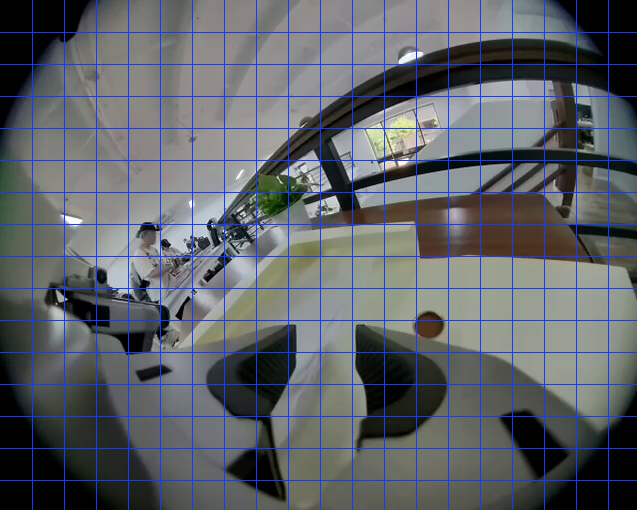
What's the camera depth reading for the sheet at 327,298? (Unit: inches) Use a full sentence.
The camera sees the sheet at 327,298 at a depth of 7.8 inches.

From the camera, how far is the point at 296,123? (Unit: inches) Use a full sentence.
The picture puts the point at 296,123 at a depth of 152.5 inches.

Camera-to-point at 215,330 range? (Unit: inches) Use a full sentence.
Seen from the camera, the point at 215,330 lies at a depth of 6.7 inches.

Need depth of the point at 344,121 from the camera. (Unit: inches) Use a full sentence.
The estimated depth of the point at 344,121 from the camera is 12.2 inches.

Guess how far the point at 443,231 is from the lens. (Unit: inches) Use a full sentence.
The camera is separated from the point at 443,231 by 7.3 inches.

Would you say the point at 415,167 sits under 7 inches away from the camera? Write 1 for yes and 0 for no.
0

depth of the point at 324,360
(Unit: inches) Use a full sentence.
The estimated depth of the point at 324,360 from the camera is 5.3 inches.

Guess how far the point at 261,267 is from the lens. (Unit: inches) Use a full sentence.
From the look of it, the point at 261,267 is 9.5 inches from the camera.

